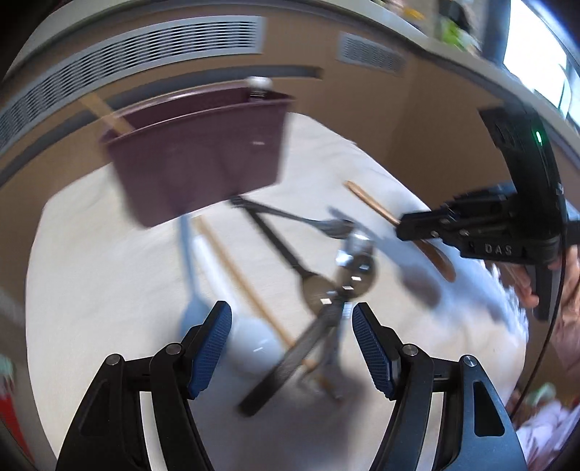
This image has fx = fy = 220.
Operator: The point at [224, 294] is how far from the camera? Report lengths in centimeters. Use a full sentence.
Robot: The distance between the lens and the point at [224, 294] is 16.6 centimeters.
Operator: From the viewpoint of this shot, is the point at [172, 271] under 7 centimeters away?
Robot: nope
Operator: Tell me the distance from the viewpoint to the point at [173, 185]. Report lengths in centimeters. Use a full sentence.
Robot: From the lens, the point at [173, 185] is about 18.1 centimeters away.
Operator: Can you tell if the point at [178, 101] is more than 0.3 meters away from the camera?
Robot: nope
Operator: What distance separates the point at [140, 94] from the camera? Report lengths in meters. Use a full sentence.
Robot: The point at [140, 94] is at a depth of 0.232 meters.
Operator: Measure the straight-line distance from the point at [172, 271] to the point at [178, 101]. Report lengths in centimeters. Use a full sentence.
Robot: Measured point to point, the point at [172, 271] and the point at [178, 101] are 17.6 centimeters apart.
